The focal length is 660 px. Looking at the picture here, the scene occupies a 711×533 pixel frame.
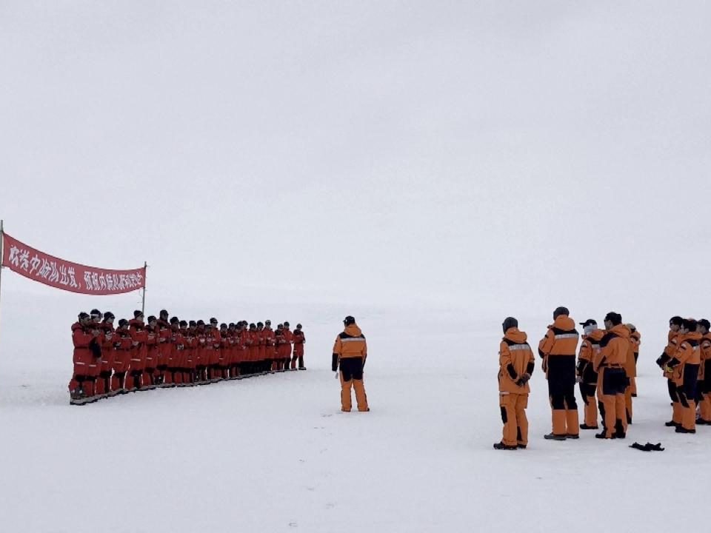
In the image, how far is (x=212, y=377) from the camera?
18.3 m

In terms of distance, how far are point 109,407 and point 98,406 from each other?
21cm

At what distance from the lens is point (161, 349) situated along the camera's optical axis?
52.1 ft

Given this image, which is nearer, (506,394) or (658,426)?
(506,394)

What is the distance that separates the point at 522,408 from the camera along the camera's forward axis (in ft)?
28.9

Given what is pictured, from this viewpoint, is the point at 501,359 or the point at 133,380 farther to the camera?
the point at 133,380

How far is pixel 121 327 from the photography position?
1427 cm

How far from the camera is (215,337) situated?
59.1 ft

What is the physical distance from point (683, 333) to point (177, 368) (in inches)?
453

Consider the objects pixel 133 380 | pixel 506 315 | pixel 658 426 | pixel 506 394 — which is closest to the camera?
pixel 506 394

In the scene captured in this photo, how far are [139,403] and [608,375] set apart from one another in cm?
859

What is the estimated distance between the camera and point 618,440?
30.6 feet

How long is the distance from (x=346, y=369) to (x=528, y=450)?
4391 mm

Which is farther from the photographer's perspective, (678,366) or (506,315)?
(506,315)

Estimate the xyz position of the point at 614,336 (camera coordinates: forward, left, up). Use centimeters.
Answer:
(951, -378, -102)

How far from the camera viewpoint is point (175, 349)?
16282 mm

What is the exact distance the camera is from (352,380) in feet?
40.1

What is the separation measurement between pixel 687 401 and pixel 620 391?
130cm

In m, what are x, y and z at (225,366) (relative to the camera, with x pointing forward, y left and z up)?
(18.79, 3.68, -2.85)

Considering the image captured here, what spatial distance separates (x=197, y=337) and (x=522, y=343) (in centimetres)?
1037

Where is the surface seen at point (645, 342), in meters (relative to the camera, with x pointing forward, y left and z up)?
(36.79, -16.39, -4.30)

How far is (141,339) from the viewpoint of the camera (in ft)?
48.8

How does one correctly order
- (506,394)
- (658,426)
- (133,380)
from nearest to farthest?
(506,394)
(658,426)
(133,380)
